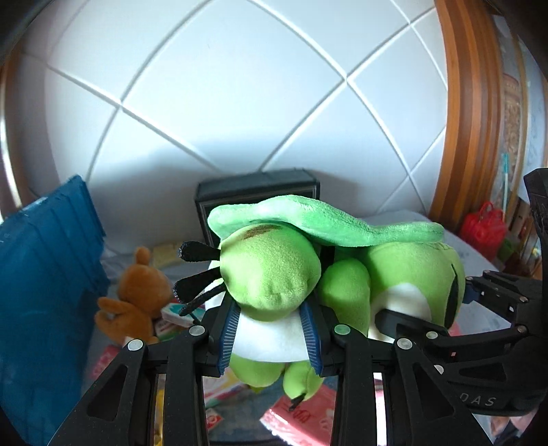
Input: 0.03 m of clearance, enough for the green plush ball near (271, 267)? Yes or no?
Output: no
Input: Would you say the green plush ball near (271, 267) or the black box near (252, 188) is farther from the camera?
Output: the black box
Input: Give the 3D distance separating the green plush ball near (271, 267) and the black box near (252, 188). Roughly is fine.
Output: 37 cm
